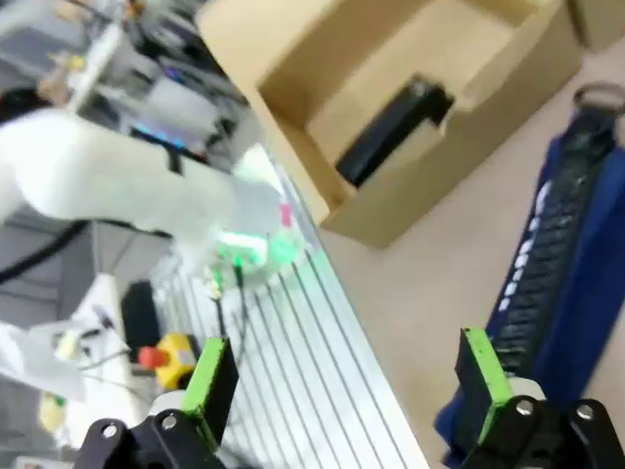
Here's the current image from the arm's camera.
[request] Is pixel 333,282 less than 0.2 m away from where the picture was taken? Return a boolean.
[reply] false
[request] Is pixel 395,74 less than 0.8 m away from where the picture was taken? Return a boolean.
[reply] true
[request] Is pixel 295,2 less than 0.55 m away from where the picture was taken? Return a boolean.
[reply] true
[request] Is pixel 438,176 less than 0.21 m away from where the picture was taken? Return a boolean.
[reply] false
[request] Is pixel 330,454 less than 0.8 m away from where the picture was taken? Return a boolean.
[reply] true
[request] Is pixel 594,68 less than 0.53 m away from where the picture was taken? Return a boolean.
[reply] true
